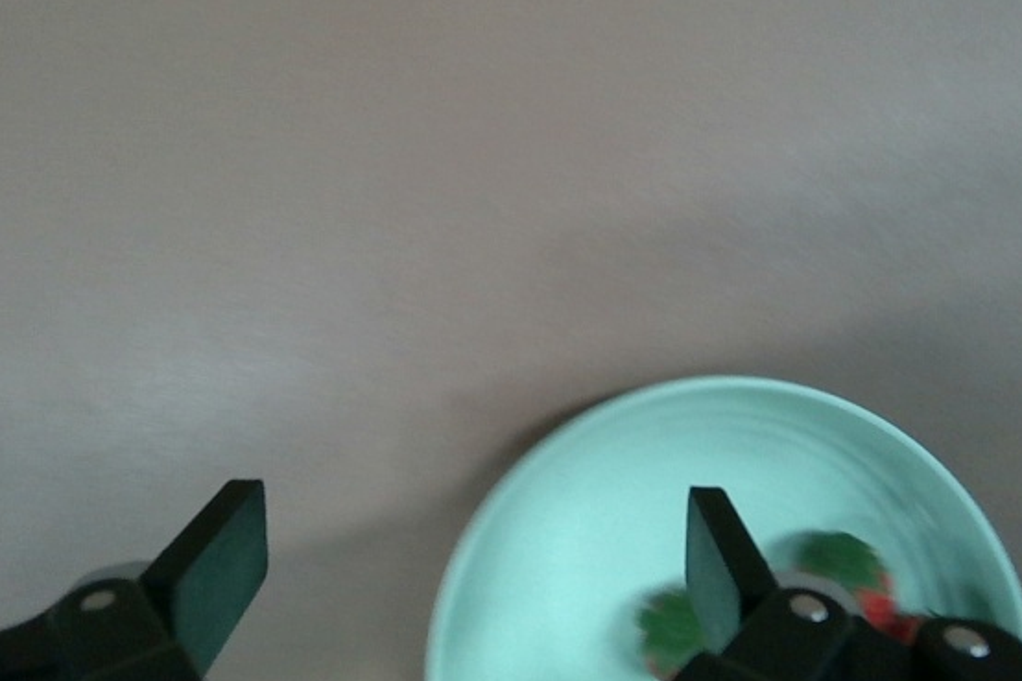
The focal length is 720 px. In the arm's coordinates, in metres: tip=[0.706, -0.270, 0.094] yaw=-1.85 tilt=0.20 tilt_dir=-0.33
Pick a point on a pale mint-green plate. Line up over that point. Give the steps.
Pale mint-green plate: at (580, 532)
Where the gripper would land: (493, 455)
Gap right in the picture ~ 0.031 m
Gap up in the picture ~ -0.026 m
Picture right, in the arm's axes = (cos(yaw), sin(yaw)) = (cos(-1.85), sin(-1.85)) = (-0.276, -0.961)
Picture up, in the arm's axes = (-sin(yaw), cos(yaw)) = (0.961, -0.276)
Move = gap right * picture right + gap up * picture up = 0.031 * (-0.276, -0.961) + (-0.026) * (0.961, -0.276) = (-0.034, -0.023) m
Goal = tip + move = (0.706, -0.270) + (-0.034, -0.023) = (0.672, -0.293) m
Length of the move = sqrt((-0.034)**2 + (-0.023)**2) = 0.041 m
Lined up before moving (within 0.02 m)? 0.041 >= 0.02, so no
